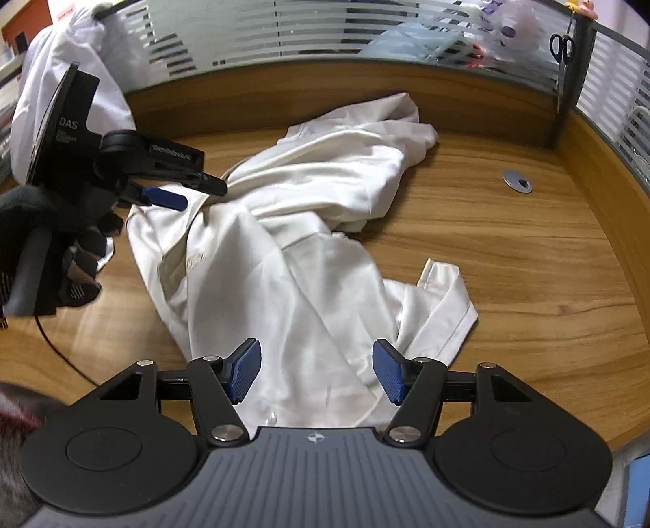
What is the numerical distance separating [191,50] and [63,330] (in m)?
0.553

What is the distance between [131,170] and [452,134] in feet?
1.856

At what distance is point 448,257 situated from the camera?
0.358 metres

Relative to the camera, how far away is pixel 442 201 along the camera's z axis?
0.414 m

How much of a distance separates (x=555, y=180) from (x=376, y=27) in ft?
1.430

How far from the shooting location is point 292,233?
348 mm

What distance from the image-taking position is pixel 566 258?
1.093ft

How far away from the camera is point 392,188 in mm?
383

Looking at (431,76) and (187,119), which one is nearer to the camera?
(431,76)

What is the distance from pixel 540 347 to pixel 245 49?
2.185 ft

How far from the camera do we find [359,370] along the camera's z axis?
277 mm

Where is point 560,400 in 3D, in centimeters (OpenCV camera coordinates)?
(27.7, 14.8, 23.3)

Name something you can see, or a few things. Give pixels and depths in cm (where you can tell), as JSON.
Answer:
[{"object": "thin cable", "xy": [52, 346]}, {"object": "grey round grommet", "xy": [517, 181], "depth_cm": 42.8}, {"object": "shirt", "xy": [293, 252]}]

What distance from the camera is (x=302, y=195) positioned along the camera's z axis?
373 millimetres

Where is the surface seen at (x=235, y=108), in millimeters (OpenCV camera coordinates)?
(-161, -326, 533)

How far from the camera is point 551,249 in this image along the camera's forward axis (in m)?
0.345

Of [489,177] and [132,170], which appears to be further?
[489,177]
